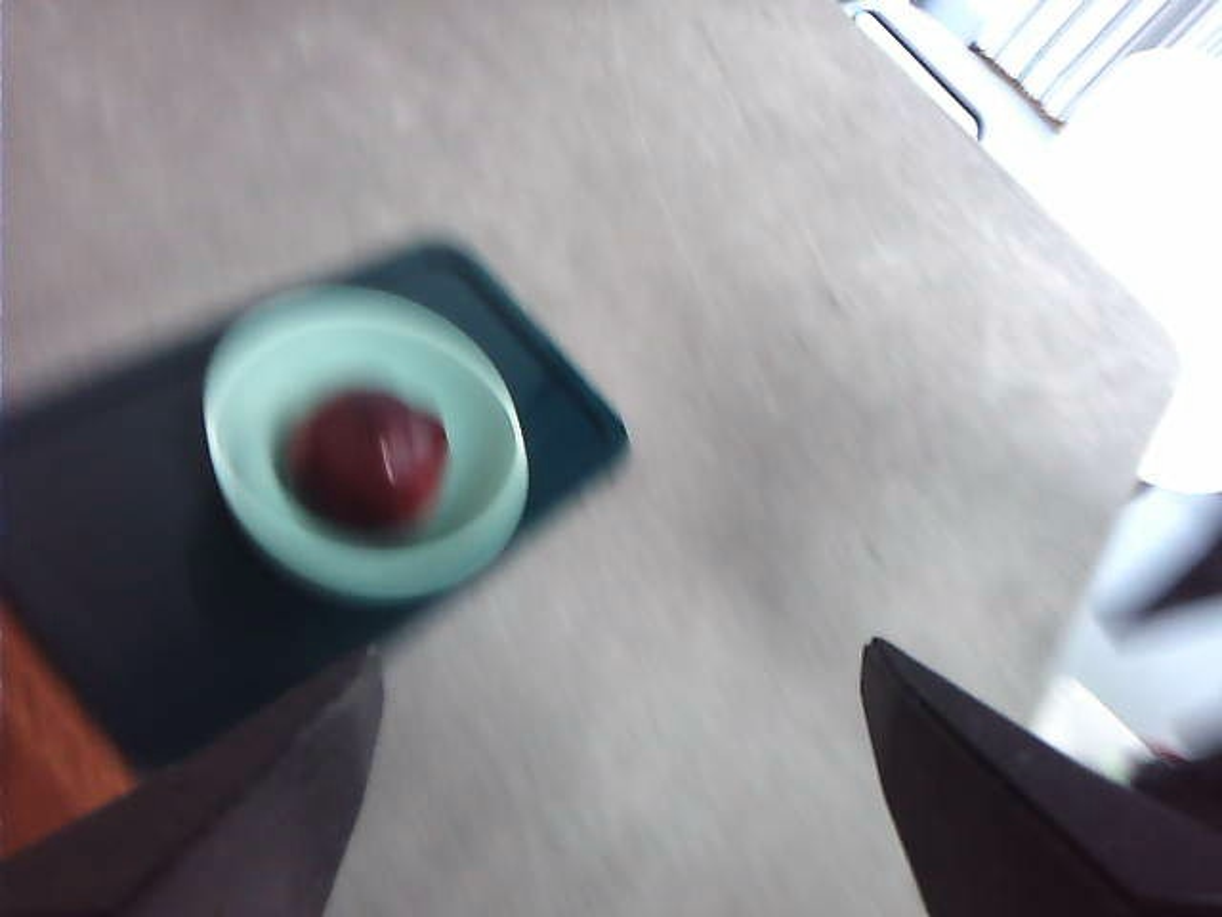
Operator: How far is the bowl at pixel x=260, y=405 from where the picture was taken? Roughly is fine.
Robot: 14 inches.
